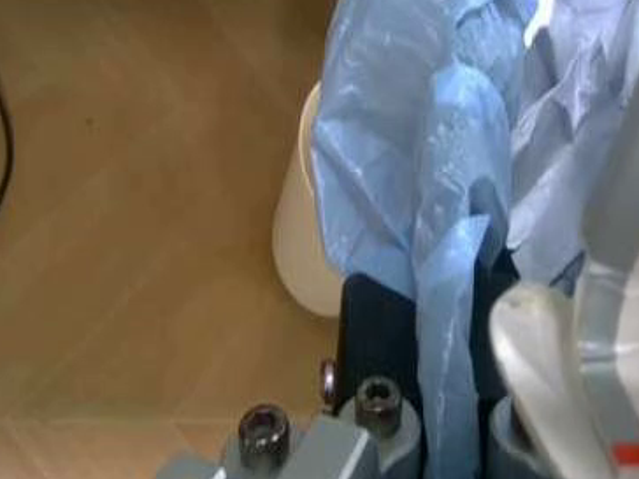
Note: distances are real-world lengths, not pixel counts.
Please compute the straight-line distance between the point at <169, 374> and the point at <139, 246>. 0.153 metres
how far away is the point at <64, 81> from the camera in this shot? 0.923 metres
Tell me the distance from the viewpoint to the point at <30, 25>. 0.933 metres
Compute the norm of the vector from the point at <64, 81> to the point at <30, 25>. 0.086 metres
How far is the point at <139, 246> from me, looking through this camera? 0.880 metres
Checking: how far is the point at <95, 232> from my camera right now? 0.866 metres
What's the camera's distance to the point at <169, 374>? 0.835 metres
